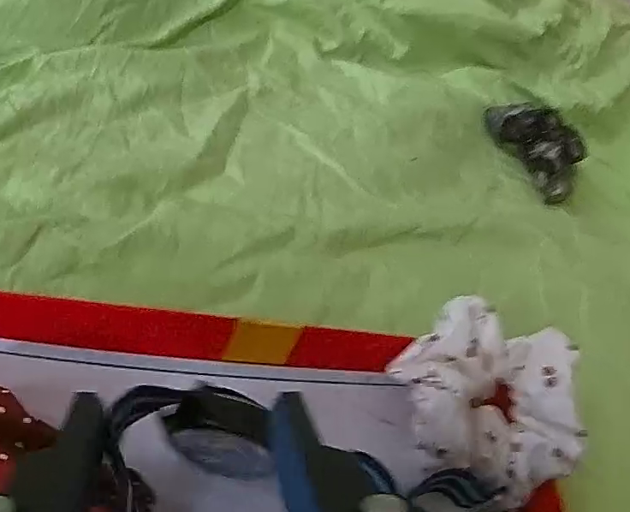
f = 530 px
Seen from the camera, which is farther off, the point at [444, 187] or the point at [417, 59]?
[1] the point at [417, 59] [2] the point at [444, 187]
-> 1
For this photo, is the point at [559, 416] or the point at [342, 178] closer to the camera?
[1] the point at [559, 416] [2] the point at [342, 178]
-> 1
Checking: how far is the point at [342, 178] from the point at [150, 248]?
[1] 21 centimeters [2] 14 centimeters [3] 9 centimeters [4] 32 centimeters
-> 2
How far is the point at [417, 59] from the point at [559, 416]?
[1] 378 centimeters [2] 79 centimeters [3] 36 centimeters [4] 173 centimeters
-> 3
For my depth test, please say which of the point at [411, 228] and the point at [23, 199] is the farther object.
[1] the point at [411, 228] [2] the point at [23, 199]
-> 1
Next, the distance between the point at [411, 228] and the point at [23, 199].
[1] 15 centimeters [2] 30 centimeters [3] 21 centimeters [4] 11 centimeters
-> 3
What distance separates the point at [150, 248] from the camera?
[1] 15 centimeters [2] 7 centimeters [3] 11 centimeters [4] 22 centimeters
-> 4
